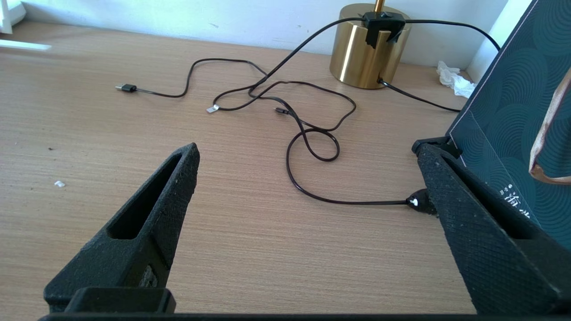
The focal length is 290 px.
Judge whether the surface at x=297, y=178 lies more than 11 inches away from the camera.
Yep.
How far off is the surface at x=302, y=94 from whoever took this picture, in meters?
~0.473 meters.
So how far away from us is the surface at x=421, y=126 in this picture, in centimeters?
~44.5 centimeters.
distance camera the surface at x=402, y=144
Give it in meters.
~0.415 meters.
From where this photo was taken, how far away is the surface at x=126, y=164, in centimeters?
~34.4 centimeters.
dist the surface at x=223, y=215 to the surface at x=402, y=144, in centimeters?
~27.1 centimeters.
